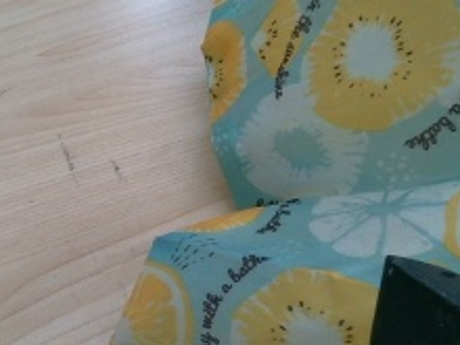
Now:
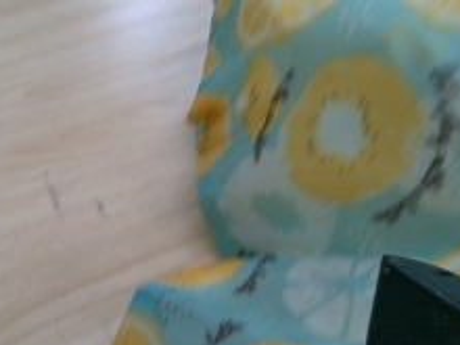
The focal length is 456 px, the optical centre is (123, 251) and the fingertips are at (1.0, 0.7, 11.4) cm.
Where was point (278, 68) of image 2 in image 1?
[299, 2]
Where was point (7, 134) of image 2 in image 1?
[20, 97]
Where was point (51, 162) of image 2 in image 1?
[66, 123]
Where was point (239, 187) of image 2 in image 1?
[259, 128]
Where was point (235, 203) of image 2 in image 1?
[254, 146]
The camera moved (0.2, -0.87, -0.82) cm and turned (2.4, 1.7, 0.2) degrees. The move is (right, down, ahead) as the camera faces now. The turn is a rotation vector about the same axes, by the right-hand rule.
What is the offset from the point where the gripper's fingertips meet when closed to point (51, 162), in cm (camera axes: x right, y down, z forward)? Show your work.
Same point in image 1: (66, 123)
Lens distortion: small
With the camera's turn undone = (66, 123) rotated by (-2.4, -1.7, -0.2) degrees = (52, 143)
Parallax in y = 143 - 162 = -19 px
Pixels from centre = 143 - 251 = -108 px
Depth = (focal length × move down - pixels from centre × move ahead) / parallax = (456 × (-0.87) - (-108) × (-0.82)) / (-19) = (-396.72 - 88.56) / (-19) = -485.28 / (-19) = 25.5 cm
Right of the camera = (x - centre x) × depth / focal length = (51 - 123) × 25.5 / 456 = -4.0 cm
Down from the camera = (y - centre y) × depth / focal length = (162 - 251) × 25.5 / 456 = -5.0 cm
From the fingertips = (right, down, depth) - fingertips = (-4.0, -5.0, 25.5) - (1.0, 0.7, 11.4) = (-5.0, -5.7, 14.1) cm
Would closing now pinch that exact spot? no
